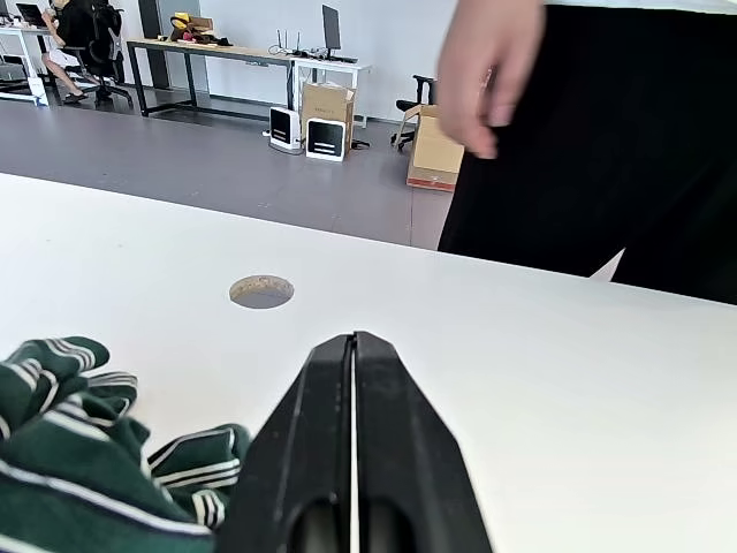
Of the two, the spot at pixel x=334, y=398 and the spot at pixel x=112, y=322, which is closest to the camera? Answer in a sentence.
Of the spot at pixel x=334, y=398 and the spot at pixel x=112, y=322, the lower depth value goes to the spot at pixel x=334, y=398.
Where along the depth axis is the spot at pixel x=363, y=389, counting from the camera (cm)? Answer in a sentence.
Relative to the camera, the spot at pixel x=363, y=389 sits at a depth of 6.7 centimetres.
Depth check: which is nearer the camera, the spot at pixel x=468, y=495 or the spot at pixel x=576, y=169? Answer in a sentence.
Looking at the spot at pixel x=468, y=495 and the spot at pixel x=576, y=169, the camera sits closer to the spot at pixel x=468, y=495.
What distance separates the spot at pixel x=309, y=281 from the camera (cm)? Answer in a sentence.
The camera is separated from the spot at pixel x=309, y=281 by 31.2 centimetres.
So how far is the spot at pixel x=468, y=495 from the spot at pixel x=576, y=169 (cm)? Answer in a sentence.
The vector from the spot at pixel x=468, y=495 to the spot at pixel x=576, y=169 has a length of 38.5 centimetres.
